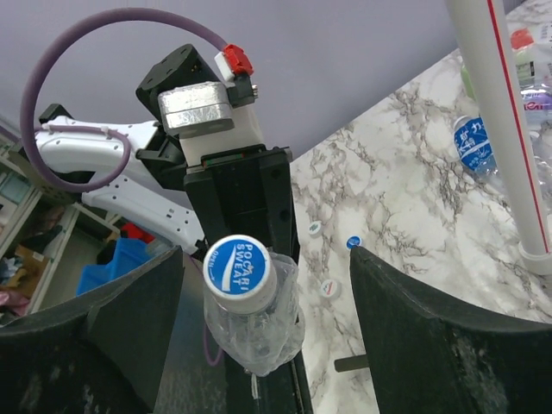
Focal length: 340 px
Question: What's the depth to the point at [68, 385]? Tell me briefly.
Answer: Maybe 6.8 centimetres.

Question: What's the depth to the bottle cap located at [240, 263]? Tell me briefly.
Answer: Maybe 14.4 centimetres.

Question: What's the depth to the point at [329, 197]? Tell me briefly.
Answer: Maybe 66.9 centimetres.

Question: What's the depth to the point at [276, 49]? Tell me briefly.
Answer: Maybe 68.2 centimetres.

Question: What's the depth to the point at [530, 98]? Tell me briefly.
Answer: Maybe 45.9 centimetres.

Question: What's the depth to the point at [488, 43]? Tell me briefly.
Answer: Maybe 18.7 centimetres.

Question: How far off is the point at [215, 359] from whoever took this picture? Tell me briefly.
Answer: Depth: 59.9 centimetres.

